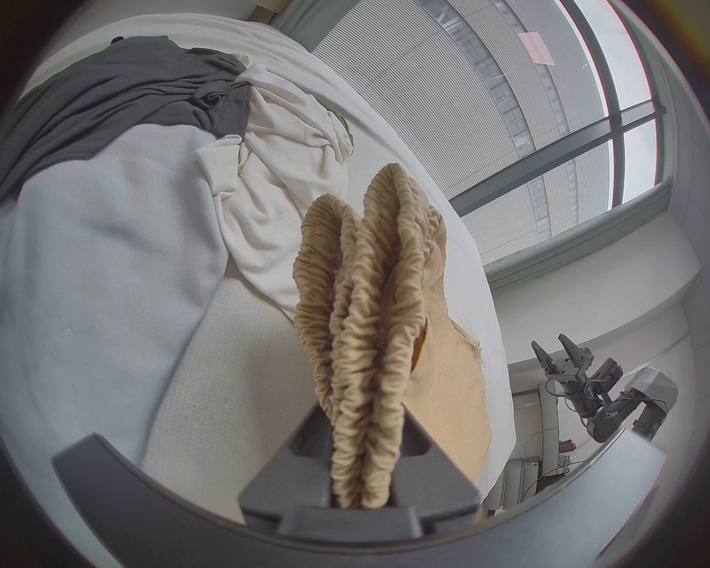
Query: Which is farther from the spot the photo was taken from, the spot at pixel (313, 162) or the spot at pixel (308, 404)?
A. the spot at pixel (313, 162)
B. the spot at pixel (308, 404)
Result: A.
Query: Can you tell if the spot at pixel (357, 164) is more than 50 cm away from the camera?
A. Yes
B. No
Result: B.
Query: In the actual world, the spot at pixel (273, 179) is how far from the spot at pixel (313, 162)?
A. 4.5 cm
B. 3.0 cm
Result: A.
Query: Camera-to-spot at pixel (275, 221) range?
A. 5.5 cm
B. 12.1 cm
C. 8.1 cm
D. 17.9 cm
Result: B.
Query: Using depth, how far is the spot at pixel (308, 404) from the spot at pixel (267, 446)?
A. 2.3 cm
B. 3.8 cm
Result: B.
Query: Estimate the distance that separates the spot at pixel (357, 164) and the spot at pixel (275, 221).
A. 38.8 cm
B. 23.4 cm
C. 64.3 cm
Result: B.
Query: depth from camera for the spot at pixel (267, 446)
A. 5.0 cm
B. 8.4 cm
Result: B.
